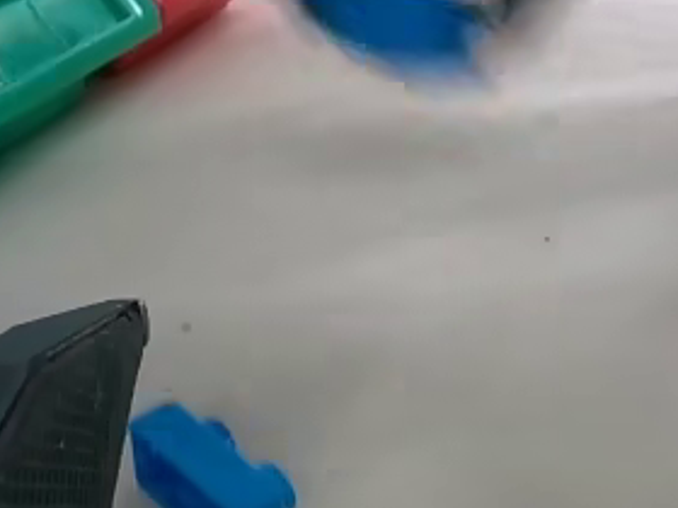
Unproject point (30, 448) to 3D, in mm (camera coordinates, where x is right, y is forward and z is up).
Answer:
(-23, 71, -14)

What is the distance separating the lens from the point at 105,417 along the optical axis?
3.53 inches

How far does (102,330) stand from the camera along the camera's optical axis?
9.0 cm

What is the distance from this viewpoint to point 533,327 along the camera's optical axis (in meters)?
0.214

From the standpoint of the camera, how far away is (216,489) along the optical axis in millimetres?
155

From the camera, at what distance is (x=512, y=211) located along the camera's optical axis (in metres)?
0.260

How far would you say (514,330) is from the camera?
0.213 metres

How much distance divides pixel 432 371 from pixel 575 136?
0.436 ft

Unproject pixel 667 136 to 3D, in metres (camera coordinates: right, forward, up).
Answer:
(0.106, 0.303, 0.038)

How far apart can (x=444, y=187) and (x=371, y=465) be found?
0.115 meters

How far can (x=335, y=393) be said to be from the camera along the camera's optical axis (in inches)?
7.68

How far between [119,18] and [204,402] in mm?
160

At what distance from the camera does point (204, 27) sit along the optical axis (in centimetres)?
39.4

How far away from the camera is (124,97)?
33.2cm

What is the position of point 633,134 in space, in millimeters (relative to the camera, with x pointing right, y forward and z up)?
(96, 305, 39)
